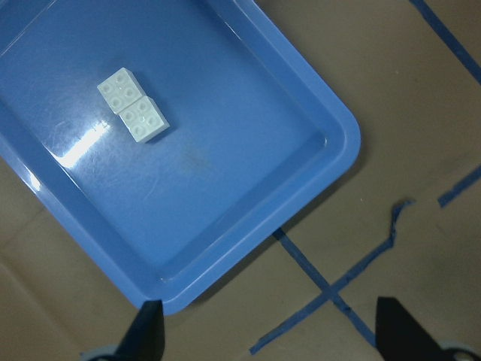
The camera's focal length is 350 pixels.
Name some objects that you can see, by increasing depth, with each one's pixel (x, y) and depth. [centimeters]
- blue tape strip: [449, 39]; 31.9 cm
- white toy brick: [122, 89]; 32.4 cm
- white toy brick: [143, 119]; 32.4 cm
- blue tape strip: [461, 186]; 32.7 cm
- blue plastic tray: [255, 134]; 33.7 cm
- blue tape strip: [329, 292]; 34.3 cm

